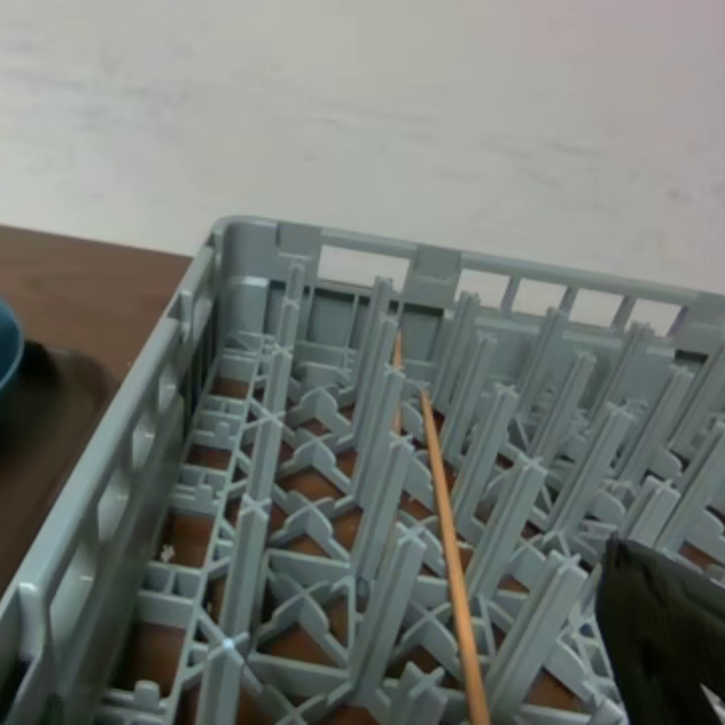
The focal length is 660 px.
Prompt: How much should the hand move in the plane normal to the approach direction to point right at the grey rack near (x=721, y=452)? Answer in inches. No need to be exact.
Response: 9 inches to the right and 4 inches down.

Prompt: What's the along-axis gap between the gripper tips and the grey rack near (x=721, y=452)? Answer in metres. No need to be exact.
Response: 0.20 metres.

